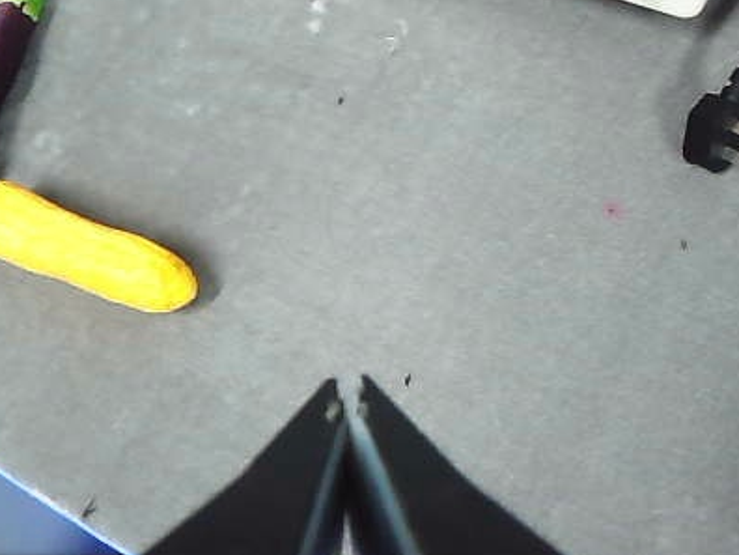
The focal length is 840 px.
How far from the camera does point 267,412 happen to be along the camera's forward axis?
1.353ft

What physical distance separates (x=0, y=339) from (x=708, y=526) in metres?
0.35

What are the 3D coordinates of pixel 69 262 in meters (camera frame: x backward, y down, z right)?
(-0.417, -0.007, -0.149)

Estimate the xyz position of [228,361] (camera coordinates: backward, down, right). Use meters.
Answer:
(-0.424, 0.042, -0.071)

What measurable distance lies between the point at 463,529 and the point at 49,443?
1.242ft

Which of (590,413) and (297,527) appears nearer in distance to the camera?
(297,527)

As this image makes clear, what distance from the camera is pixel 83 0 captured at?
0.52 meters

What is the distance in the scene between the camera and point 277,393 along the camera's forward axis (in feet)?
1.36

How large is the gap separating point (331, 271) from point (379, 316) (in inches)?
1.40

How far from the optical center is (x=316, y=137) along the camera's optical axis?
1.524 ft

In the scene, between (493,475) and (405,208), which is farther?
(405,208)

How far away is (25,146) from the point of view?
488 millimetres

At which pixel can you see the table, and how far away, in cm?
(484, 221), 43.3 cm

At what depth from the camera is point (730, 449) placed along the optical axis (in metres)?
0.38

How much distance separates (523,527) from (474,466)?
1.023ft

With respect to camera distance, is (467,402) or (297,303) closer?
(467,402)

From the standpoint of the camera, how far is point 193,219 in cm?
45.6

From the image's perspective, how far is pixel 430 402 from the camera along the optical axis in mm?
404
